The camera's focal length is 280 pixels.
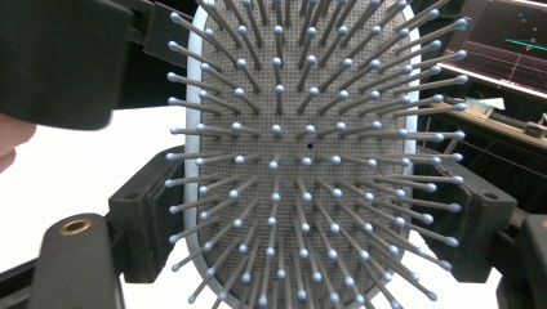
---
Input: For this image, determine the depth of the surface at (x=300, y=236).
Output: 7.9 cm
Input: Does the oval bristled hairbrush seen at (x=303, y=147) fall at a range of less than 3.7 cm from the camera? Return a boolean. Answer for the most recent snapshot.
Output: false
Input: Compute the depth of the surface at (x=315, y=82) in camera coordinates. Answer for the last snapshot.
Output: 8.2 cm
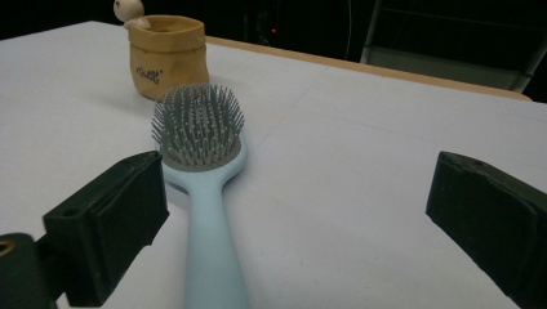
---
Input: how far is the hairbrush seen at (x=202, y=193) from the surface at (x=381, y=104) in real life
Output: 24.1 cm
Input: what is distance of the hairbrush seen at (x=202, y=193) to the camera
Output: 18.4 cm
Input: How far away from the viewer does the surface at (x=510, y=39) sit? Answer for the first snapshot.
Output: 128.6 cm
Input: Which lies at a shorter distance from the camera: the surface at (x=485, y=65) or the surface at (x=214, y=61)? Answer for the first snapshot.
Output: the surface at (x=214, y=61)
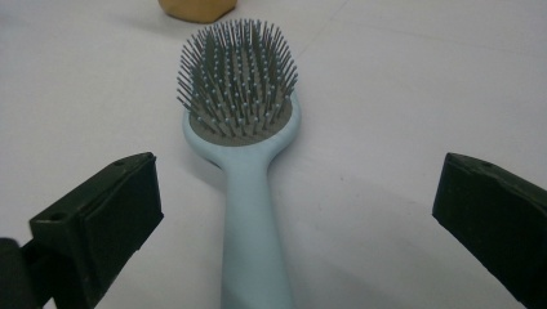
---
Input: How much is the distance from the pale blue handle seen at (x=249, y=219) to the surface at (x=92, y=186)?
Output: 6.6 cm
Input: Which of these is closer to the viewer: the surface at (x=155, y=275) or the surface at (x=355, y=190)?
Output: the surface at (x=155, y=275)
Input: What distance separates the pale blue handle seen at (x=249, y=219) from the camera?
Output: 12.0 cm
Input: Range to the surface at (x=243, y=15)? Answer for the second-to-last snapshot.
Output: 159.1 cm
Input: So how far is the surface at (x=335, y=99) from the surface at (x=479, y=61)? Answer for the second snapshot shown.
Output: 148.3 cm
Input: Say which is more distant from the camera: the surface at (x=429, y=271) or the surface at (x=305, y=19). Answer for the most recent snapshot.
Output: the surface at (x=305, y=19)
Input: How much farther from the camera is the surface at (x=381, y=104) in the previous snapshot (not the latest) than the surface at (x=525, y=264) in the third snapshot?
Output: 26.6 cm
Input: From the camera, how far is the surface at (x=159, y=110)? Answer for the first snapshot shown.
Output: 48.9 cm
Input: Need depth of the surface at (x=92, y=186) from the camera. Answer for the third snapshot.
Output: 6.8 cm
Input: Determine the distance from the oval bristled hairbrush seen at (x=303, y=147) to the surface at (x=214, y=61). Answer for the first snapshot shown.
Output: 3.7 cm
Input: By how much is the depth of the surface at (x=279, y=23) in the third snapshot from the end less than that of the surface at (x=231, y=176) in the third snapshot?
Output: 6.1 cm
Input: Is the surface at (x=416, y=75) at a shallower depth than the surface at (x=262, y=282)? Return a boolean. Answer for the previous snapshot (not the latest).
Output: false
